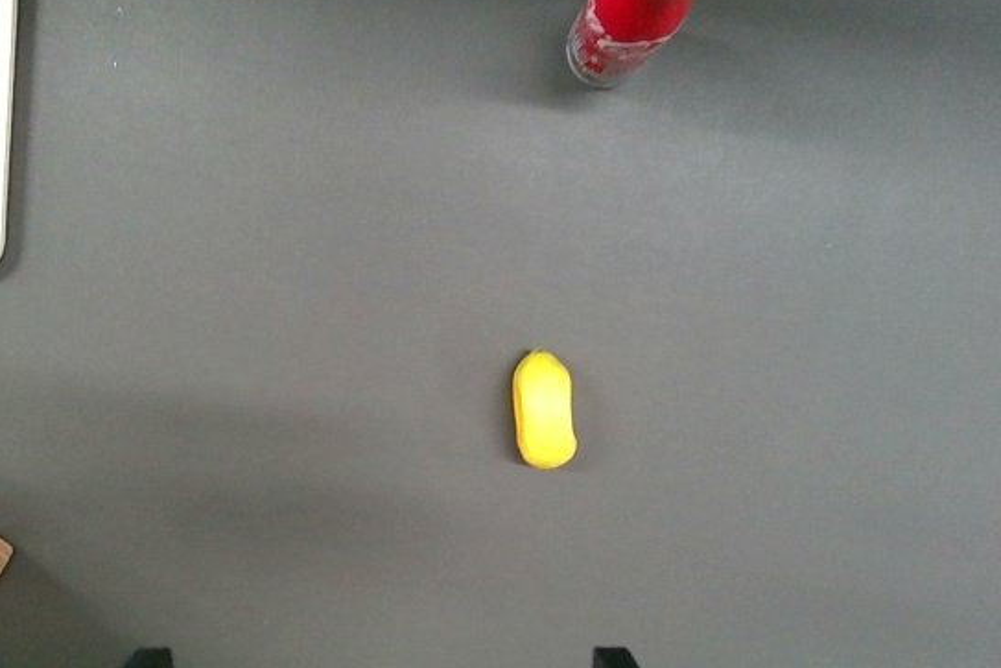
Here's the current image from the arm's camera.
From the camera's viewpoint, the closer of the lemon and the coke bottle is the coke bottle.
The lemon has a width of 4.2 centimetres.
The overall length of the lemon works out to 8.6 centimetres.
